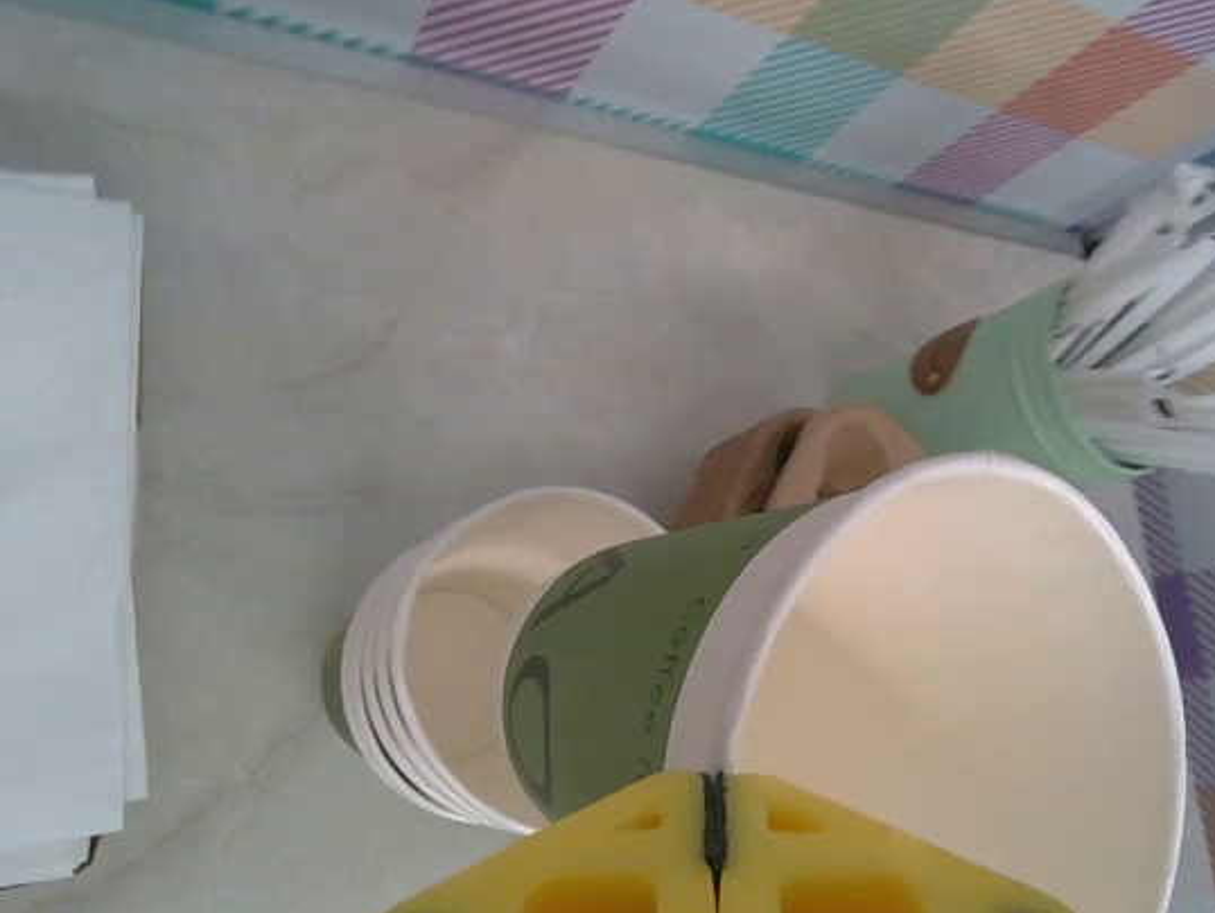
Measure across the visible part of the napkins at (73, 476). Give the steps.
Actual size ≈ 21.6 cm
Endpoints: (73, 177), (73, 871)
Apparent size = 871 - 177 = 694 px
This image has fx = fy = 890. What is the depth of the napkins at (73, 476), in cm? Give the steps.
Distance from the camera = focal length · actual size / apparent size = 890 · 21.6 / 694 = 27.7 cm
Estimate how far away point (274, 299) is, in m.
0.374
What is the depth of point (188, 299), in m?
0.355
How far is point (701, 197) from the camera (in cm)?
51.9
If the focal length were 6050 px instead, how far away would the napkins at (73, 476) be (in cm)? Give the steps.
Distance from the camera = focal length · actual size / apparent size = 6050 · 21.6 / 694 = 188.3 cm
